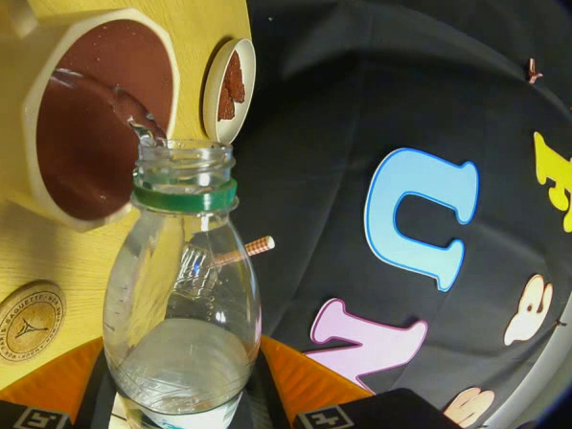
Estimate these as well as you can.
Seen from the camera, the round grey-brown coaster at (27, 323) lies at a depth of 194mm.
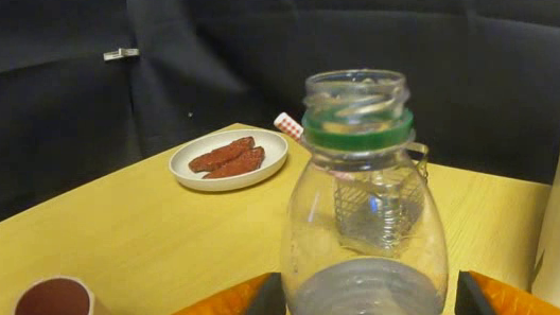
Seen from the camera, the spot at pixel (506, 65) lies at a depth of 417mm.
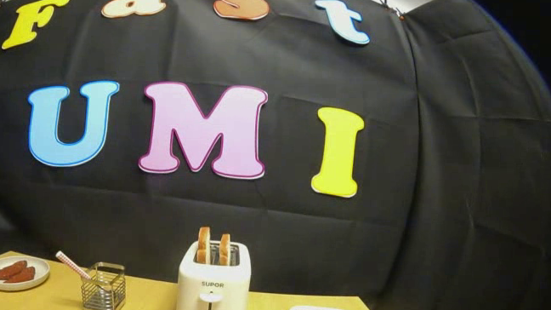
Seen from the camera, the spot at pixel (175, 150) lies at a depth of 744mm.
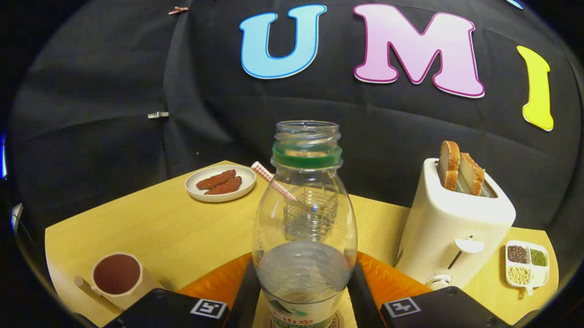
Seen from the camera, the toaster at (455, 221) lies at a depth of 151mm.
